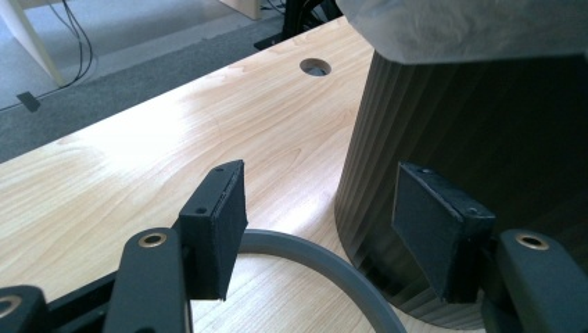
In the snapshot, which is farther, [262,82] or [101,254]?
[262,82]

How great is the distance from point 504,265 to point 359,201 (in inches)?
6.66

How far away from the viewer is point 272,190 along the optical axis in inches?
12.29

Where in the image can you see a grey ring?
[326,264]

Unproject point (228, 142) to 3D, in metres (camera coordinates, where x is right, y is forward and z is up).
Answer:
(-0.076, 0.349, 0.028)

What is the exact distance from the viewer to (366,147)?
0.202m

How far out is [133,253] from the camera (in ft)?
0.205

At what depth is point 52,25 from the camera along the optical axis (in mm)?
1668

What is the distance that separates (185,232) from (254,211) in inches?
8.92

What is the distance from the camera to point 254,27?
187.8 centimetres

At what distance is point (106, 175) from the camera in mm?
304

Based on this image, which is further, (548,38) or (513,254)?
(548,38)

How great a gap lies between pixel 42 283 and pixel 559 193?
0.333m

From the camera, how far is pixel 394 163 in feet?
0.582

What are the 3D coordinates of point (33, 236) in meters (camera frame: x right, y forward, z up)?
(-0.223, 0.257, -0.060)

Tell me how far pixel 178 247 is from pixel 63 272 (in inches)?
9.79

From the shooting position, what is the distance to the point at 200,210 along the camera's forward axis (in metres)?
0.073

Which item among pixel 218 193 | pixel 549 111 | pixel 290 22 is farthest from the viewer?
pixel 290 22
